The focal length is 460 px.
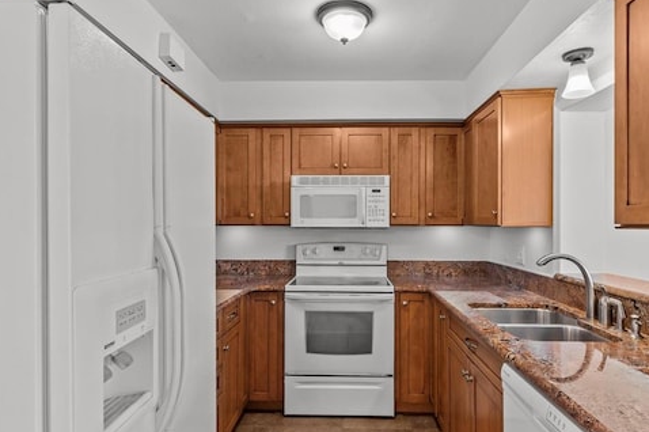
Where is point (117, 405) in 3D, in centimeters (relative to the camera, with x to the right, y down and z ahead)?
(-51, 46, 113)

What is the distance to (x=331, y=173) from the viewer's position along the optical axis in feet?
12.5

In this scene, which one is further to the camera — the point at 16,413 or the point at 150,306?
the point at 150,306

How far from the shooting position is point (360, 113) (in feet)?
12.3

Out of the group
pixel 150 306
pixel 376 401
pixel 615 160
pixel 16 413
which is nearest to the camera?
pixel 16 413

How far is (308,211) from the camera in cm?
371

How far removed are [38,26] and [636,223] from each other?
1658 mm

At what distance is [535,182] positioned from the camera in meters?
2.82

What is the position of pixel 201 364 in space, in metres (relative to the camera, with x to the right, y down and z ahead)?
(-0.44, 0.53, 1.64)

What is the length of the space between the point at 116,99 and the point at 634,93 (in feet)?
4.90

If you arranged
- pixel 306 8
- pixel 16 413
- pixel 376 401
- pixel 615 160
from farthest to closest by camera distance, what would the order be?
pixel 376 401 > pixel 306 8 > pixel 615 160 > pixel 16 413

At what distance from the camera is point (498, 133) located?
9.40 feet

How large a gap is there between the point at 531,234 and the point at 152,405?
2658mm

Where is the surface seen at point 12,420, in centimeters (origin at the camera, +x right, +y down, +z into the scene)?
(-57, 38, 85)

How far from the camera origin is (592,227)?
2.64 metres

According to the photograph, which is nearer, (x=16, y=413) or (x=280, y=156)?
(x=16, y=413)

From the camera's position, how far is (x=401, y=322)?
3.38 m

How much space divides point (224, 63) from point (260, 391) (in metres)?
2.46

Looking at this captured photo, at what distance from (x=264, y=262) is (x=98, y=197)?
10.5ft

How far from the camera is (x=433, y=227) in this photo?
13.4 ft

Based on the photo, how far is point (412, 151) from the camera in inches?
149

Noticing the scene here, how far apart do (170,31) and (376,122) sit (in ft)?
5.64

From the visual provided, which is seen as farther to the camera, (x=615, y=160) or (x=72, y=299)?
(x=615, y=160)
